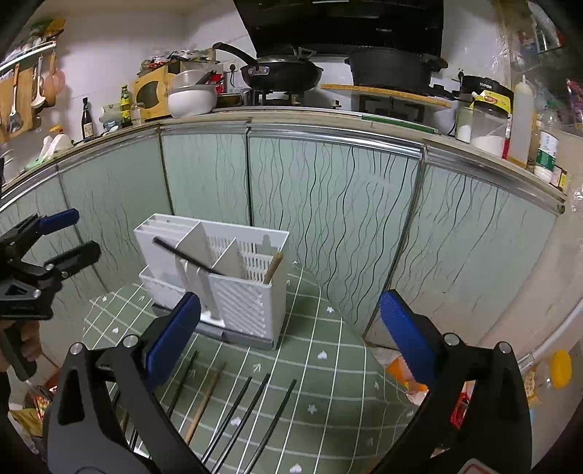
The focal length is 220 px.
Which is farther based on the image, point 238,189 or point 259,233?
point 238,189

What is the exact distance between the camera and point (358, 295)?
648 millimetres

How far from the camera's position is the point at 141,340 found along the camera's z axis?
0.210 feet

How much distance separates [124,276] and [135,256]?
100 mm

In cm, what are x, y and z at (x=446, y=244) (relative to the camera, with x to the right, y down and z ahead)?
(37.1, 2.6, 43.3)

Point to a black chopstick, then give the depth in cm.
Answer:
[186, 257], 23.0 cm

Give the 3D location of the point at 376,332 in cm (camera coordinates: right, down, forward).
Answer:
(30.4, 34.5, 68.3)

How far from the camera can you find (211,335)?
329 mm

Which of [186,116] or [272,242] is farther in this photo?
[186,116]

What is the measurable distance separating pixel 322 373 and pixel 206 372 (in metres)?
0.184

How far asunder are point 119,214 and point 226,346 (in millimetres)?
689

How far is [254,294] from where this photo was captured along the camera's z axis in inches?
10.11

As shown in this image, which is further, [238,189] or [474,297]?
[238,189]

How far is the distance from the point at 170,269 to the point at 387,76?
733 mm

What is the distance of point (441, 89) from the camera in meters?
0.443

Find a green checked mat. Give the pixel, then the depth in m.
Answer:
[328,365], 0.312 m

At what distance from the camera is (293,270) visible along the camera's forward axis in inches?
20.10

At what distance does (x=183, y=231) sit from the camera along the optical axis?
296 mm

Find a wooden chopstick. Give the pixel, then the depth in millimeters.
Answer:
[273,268], 250 millimeters

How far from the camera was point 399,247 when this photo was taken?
505 millimetres
